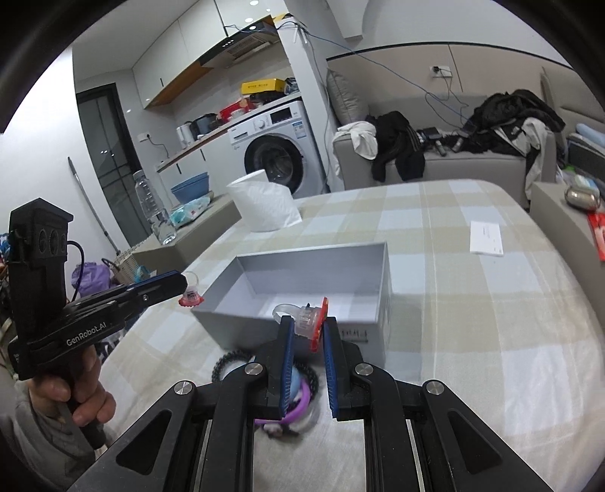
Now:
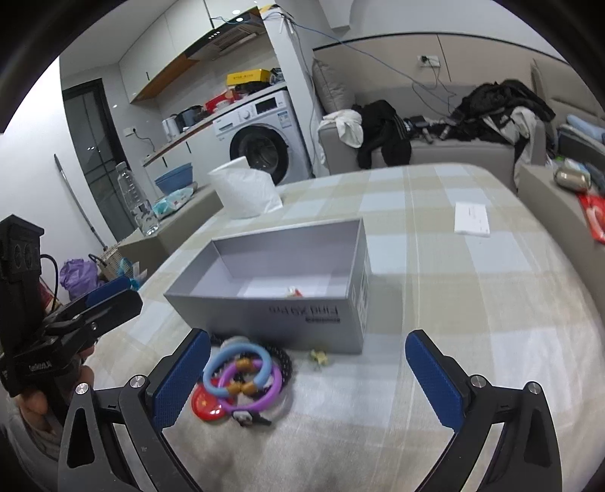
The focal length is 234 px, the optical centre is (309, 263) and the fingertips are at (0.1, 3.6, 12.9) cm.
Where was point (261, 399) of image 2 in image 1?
[291, 412]
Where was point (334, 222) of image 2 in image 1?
[360, 245]
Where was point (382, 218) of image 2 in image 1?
[400, 236]
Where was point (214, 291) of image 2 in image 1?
[238, 308]
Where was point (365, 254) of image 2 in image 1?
[388, 276]
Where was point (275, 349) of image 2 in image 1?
[302, 365]
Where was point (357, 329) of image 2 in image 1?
[382, 348]
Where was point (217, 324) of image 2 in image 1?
[243, 339]
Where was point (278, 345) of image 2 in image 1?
[305, 362]
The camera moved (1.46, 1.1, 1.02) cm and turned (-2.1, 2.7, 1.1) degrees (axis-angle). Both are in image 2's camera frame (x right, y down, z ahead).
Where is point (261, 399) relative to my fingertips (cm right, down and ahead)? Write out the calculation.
Match in image 1: (291, 412)
Lens distortion: too large to triangulate
Estimated depth ≈ 13.7 cm
Right of the camera ≈ -3.3 cm
Down from the camera ≈ 9.3 cm
Offset = (right, down, depth) - fingertips = (-3.3, 9.3, 13.7) - (0.1, 3.6, 12.9) = (-3.4, 5.7, 0.8) cm
Is that point where the fingertips would close? no
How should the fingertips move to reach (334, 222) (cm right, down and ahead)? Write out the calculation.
Match in image 1: (360, 245)
Lens distortion: too large to triangulate
Estimated depth ≈ 21.0 cm
Right of the camera = (x - centre x) × depth / focal length = (334 - 309) × 21.0 / 234 = 2.2 cm
Down from the camera = (y - centre y) × depth / focal length = (222 - 263) × 21.0 / 234 = -3.7 cm
Offset = (right, down, depth) - fingertips = (2.2, -3.7, 21.0) - (0.1, 3.6, 12.9) = (2.1, -7.3, 8.1) cm
Is that point where the fingertips would close? no
